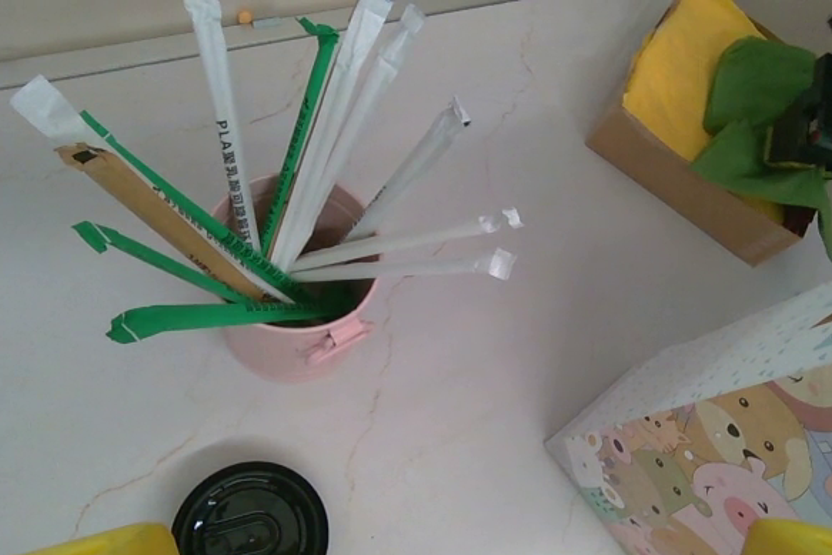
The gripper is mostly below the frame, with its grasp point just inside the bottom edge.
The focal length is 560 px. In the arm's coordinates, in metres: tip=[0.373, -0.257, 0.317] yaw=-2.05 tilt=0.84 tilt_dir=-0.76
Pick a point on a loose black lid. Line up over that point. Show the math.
Loose black lid: pixel (251, 540)
Where the gripper would land: (324, 546)
Gap right in the image ≈ -0.043 m
Gap up in the image ≈ 0.003 m
Image right, in the arm's axes = (cos(yaw), sin(yaw)) = (cos(-2.05), sin(-2.05)) = (-0.461, -0.887)
Image up, in the arm's axes = (-sin(yaw), cos(yaw)) = (0.887, -0.461)
Move = gap right * image right + gap up * image up = -0.043 * (-0.461, -0.887) + 0.003 * (0.887, -0.461) = (0.022, 0.037) m
Goal = tip + move = (0.373, -0.257) + (0.022, 0.037) = (0.395, -0.220) m
Length of the move = sqrt(0.022^2 + 0.037^2) = 0.043 m
Lined up before the move (within 0.02 m)? 0.043 >= 0.02, so no
